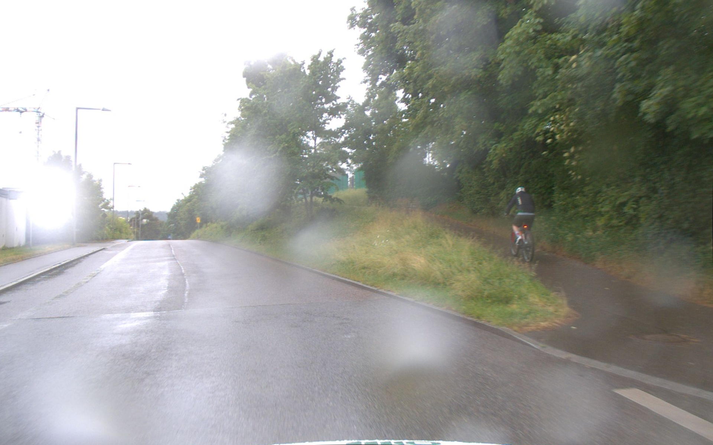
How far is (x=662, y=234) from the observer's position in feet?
37.9

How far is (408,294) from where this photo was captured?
11150mm

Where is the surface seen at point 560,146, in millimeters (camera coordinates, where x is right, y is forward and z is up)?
(5414, 16391, 1887)

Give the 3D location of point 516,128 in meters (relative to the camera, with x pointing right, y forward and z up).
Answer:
(4.42, 17.17, 2.46)

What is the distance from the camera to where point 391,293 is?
11590 millimetres

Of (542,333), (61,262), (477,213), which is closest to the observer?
(542,333)

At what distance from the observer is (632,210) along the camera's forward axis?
41.9 ft

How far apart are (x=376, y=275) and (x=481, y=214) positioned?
414 inches

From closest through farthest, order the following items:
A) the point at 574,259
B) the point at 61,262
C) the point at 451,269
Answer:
the point at 451,269
the point at 574,259
the point at 61,262

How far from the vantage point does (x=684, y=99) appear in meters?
8.71

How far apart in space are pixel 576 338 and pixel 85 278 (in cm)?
1309

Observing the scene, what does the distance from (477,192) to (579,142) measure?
880 cm

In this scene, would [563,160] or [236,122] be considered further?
[236,122]

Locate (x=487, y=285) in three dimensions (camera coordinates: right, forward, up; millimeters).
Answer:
(2022, 9653, -1019)

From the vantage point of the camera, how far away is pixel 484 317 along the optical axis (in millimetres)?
8476

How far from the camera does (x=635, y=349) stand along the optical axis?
6.40 meters

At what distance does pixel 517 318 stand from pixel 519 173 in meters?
12.5

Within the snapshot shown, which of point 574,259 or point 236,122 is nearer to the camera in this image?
point 574,259

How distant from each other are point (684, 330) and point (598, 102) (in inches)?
216

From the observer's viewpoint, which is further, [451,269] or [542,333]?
[451,269]

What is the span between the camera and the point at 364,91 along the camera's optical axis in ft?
125

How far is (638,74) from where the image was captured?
10.1m

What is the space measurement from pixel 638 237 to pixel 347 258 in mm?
7763
